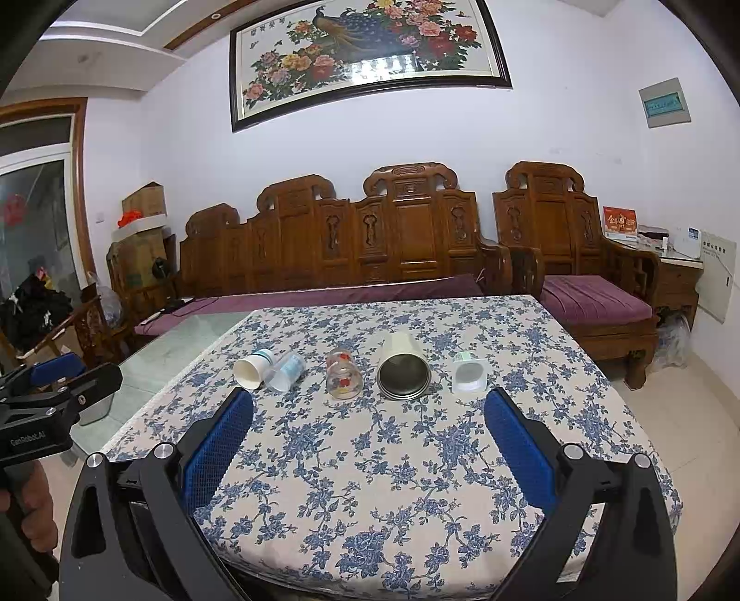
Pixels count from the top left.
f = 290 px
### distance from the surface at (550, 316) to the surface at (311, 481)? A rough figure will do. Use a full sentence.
The direct distance between the surface at (550, 316) and the surface at (311, 481) works out to 70 cm.

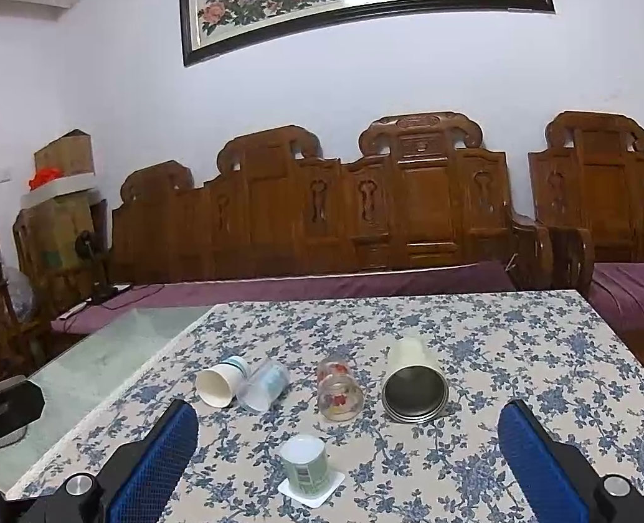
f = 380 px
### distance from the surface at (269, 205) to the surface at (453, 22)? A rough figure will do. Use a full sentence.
The direct distance between the surface at (269, 205) and the surface at (453, 22) works out to 118 cm.

